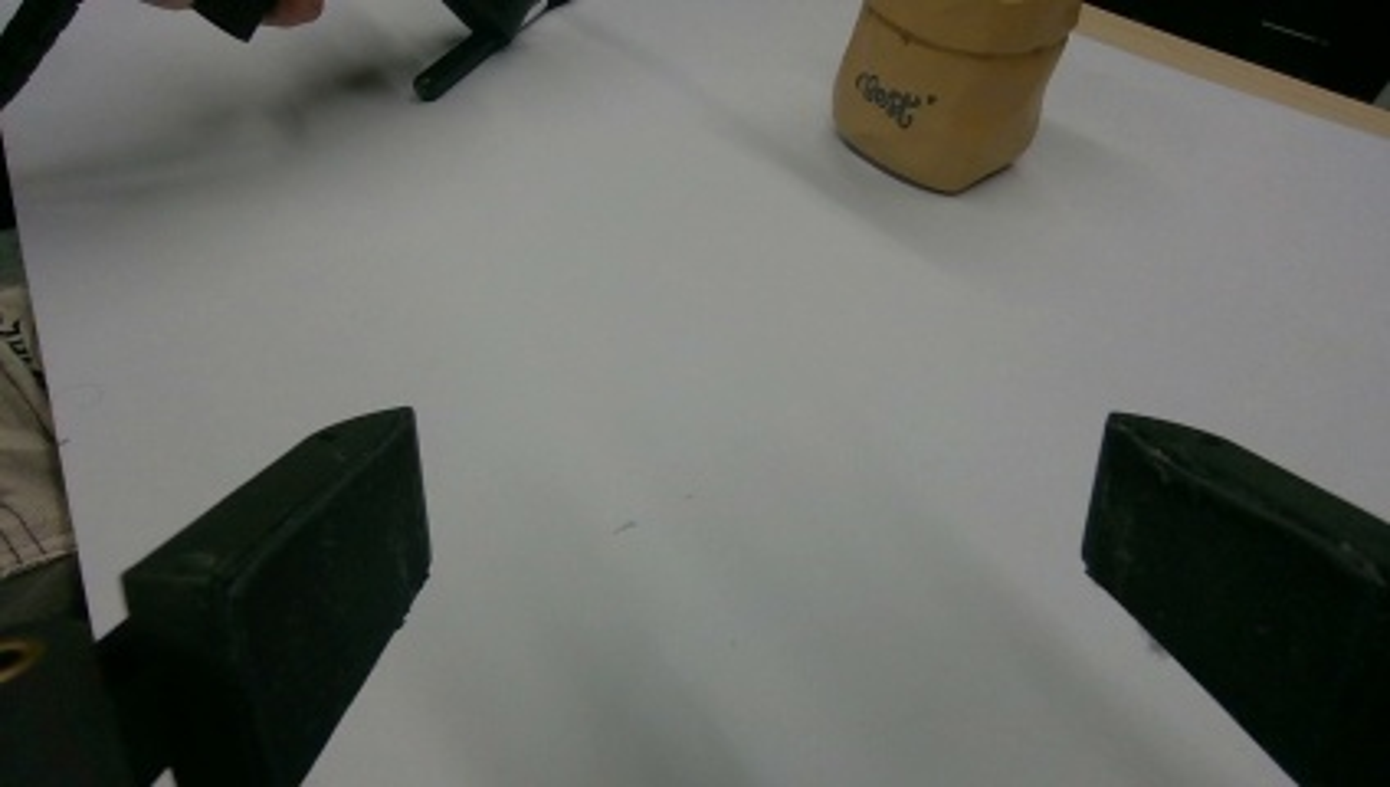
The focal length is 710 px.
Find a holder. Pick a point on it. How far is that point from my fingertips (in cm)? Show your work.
Where the fingertips would meet: pixel (749, 447), depth ≈ 11.2 cm
Holder: pixel (952, 83), depth ≈ 25.7 cm
Ahead = object depth − fingertip depth = 25.7 − 11.2 = 14.5 cm
Right of the fingertips ≈ 8.6 cm
Down from the fingertips ≈ -12.1 cm
Distance = √(ahead² + right² + down²) = √(14.5² + 8.6² + (-12.1)²) = 20.8 cm
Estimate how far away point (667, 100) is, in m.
0.34
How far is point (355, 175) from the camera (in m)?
0.30
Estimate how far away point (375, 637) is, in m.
0.08
